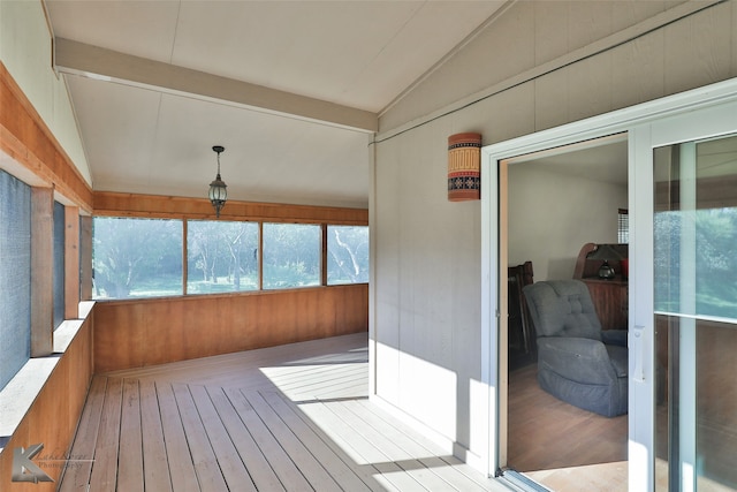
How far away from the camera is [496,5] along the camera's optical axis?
86.9 inches

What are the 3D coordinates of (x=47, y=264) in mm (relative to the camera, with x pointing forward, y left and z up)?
(2164, 1844, -106)

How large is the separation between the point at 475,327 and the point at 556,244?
111 inches

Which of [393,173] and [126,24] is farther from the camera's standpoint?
[393,173]

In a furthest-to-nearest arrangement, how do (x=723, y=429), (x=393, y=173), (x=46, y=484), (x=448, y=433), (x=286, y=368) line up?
(x=286, y=368) > (x=393, y=173) > (x=448, y=433) > (x=46, y=484) > (x=723, y=429)

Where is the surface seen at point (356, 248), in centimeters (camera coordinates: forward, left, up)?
(652, 21, -4)

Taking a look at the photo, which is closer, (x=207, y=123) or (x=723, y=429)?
(x=723, y=429)

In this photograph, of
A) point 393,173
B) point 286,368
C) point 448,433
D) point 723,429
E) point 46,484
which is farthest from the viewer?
point 286,368

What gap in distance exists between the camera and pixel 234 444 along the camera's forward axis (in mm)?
2729

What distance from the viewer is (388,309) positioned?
3293mm

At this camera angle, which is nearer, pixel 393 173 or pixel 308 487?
pixel 308 487

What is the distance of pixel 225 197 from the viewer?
3.62 metres

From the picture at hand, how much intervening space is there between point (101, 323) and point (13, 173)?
3166mm

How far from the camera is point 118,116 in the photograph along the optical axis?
10.0ft

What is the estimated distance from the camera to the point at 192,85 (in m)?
2.53

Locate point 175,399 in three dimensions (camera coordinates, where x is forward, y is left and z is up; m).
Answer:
(3.55, 1.82, -1.45)

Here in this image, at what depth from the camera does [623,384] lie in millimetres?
3098

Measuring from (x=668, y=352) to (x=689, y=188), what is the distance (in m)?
0.69

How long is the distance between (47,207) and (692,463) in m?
3.36

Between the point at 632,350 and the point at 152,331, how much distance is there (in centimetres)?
483

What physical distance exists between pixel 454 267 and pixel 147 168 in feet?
11.5

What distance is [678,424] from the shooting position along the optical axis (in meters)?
1.57

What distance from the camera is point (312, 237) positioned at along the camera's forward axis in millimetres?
6020
